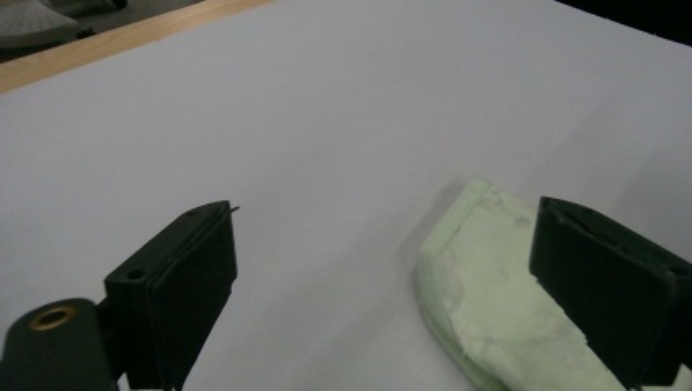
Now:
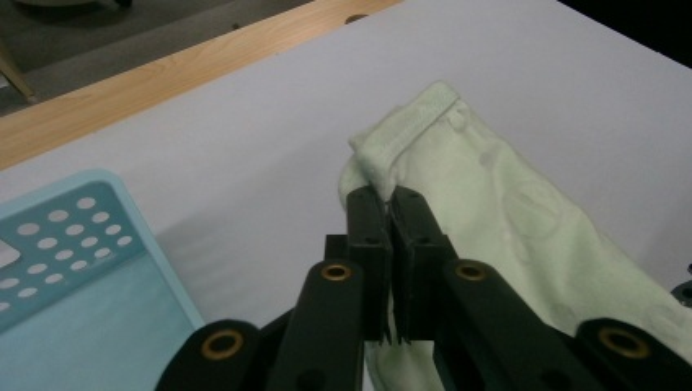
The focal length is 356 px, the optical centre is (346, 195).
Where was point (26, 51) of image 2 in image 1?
out of view
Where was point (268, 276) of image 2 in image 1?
[79, 286]
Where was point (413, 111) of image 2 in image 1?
moved
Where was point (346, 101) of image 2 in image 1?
[235, 81]
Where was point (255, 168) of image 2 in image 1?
[102, 157]
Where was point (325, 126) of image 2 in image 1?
[203, 107]
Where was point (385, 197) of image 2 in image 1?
moved
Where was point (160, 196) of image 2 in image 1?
out of view
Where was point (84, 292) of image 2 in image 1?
out of view
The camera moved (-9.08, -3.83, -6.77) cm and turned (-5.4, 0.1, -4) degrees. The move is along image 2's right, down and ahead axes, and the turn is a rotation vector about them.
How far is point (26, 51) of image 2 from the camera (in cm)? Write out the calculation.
In image 1: out of view, so can't triangulate
Depth ≈ 123.6 cm
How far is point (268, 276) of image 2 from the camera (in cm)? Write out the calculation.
In image 1: (79, 286)
Lens distortion: small
Without the rotation = (79, 286) rotated by (5.4, -0.1, 4) degrees = (78, 233)
Parallax in x = 78 − 268 = -190 px
Pixels from centre = 78 − 346 = -268 px
Depth = (focal length × move right − pixels from centre × move ahead) / parallax = (356 × (-9.08) − (-268) × (-6.77)) / (-190) = (-3232.48 − 1814.36) / (-190) = -5046.84 / (-190) = 26.6 cm
